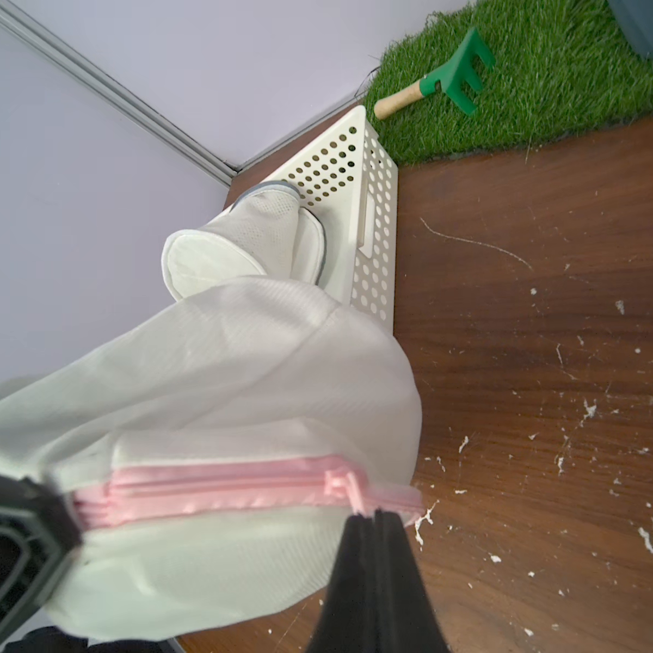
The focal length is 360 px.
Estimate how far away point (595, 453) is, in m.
0.226
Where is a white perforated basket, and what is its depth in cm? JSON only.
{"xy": [364, 250], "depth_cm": 34.8}
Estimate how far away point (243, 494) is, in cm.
10.6
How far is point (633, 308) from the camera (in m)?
0.238
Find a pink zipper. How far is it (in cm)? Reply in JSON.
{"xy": [142, 493], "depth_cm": 10.1}
